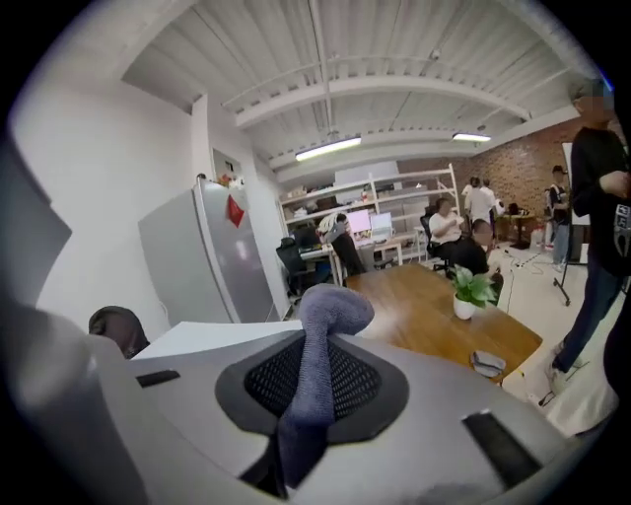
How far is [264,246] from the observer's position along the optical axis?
1999mm

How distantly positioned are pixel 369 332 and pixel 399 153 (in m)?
4.086

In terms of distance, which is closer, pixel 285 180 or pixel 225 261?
pixel 225 261

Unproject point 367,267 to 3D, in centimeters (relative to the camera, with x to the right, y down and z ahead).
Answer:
(54.0, 15.1, 155.4)

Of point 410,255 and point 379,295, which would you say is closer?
point 379,295

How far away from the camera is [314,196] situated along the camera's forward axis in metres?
3.055

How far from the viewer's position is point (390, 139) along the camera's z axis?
8.631 ft

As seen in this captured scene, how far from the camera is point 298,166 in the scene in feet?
11.001

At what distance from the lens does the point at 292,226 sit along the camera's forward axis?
137.94 inches

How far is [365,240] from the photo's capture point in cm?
254.2

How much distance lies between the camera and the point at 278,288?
214.9cm

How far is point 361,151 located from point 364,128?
2.095 ft

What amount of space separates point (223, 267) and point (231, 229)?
24.2 cm

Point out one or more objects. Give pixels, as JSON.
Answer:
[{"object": "cloth", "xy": [330, 310]}]

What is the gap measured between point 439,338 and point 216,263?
3.065 feet

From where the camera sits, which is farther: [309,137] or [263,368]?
[309,137]

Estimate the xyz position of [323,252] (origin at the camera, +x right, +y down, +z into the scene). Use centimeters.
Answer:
(12.1, -3.2, 263.7)

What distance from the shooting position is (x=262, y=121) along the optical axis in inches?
69.46
